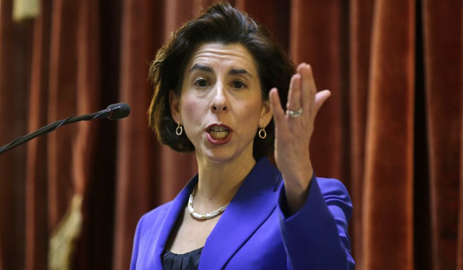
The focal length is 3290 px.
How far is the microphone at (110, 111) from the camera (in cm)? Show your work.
Opposite edges: (93, 116), (130, 109)
True span parallel to the image plane ≈ 5.6 cm
Span in the image = sqrt((130 - 93)^2 + (116 - 109)^2) = 38 px
Distance from the camera = focal length * true span / span in the image = 3290 * 5.6 / 38 = 484.8 cm
